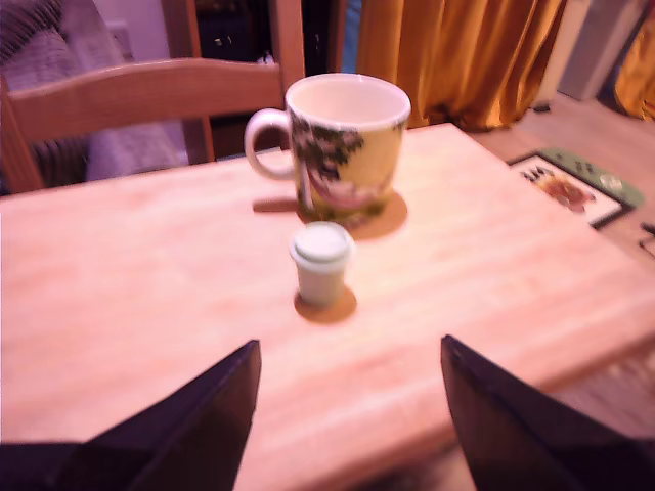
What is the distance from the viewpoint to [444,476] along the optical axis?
8.94 inches

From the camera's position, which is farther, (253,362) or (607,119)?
(607,119)

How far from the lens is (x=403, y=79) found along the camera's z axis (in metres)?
1.816

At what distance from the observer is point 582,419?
0.269 ft

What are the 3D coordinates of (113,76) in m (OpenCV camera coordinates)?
(-0.220, -0.176, 0.470)

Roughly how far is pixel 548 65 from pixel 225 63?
1919 mm

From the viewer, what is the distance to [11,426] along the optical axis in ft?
0.690

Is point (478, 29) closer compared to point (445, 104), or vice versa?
point (478, 29)

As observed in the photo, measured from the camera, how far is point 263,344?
0.251m

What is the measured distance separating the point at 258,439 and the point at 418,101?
1.864 metres

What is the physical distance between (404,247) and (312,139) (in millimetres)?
97

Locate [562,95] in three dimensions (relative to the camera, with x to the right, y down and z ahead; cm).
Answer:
(120.3, -80.2, 241.7)

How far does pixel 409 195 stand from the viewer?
0.367 m

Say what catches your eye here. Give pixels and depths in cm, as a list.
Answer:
- coffee cup (344, 143): 28.4 cm
- single coffee capsule (321, 261): 24.5 cm

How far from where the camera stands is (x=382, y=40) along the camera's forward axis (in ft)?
5.289

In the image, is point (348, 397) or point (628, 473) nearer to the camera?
point (628, 473)

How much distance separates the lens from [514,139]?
202.5 centimetres

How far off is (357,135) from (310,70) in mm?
1148
